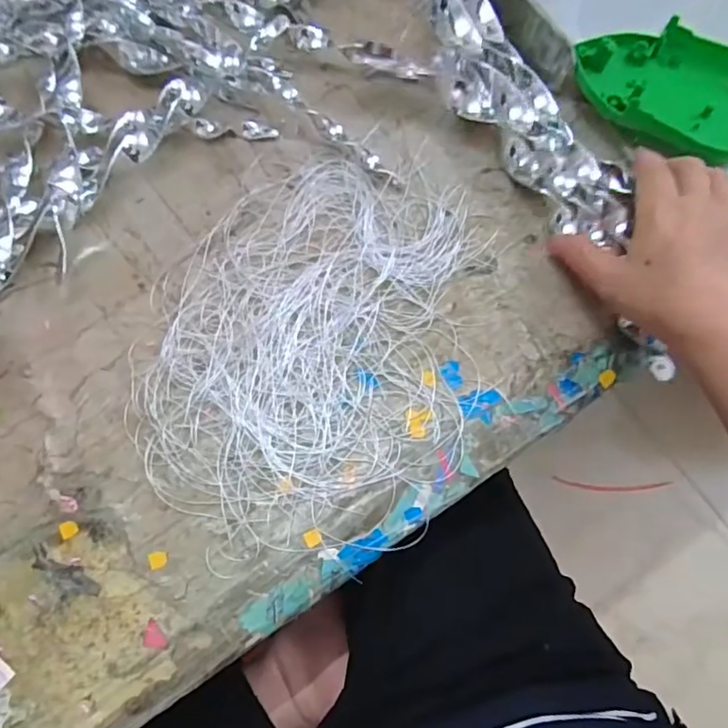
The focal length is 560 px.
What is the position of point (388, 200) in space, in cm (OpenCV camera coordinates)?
(1.7, -11.5, 42.5)

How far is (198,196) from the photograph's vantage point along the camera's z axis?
43.0 cm

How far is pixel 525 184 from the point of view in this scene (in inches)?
17.18

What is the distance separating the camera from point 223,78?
17.14 inches

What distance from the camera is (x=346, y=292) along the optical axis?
39.8 cm

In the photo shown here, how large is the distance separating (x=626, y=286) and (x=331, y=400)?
197 millimetres

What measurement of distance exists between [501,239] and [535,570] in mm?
249

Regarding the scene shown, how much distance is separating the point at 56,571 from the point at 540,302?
0.372m

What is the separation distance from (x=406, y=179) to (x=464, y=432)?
0.193m

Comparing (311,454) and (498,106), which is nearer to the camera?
(311,454)

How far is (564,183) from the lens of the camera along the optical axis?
41.4cm

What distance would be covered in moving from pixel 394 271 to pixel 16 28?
1.118 feet

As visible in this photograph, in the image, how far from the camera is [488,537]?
43.1cm

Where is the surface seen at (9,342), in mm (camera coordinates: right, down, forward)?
(-247, -13, 389)

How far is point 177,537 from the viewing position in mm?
347

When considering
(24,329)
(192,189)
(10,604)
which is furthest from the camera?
(192,189)

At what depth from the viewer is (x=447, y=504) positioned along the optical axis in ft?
1.179

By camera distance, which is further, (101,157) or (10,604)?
(101,157)

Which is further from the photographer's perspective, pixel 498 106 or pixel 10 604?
pixel 498 106

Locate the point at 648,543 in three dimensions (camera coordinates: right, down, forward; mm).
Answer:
(518, 330, 995)

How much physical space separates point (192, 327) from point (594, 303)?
27.8 centimetres

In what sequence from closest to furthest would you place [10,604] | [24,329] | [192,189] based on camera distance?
[10,604] < [24,329] < [192,189]

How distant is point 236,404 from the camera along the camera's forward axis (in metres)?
0.373
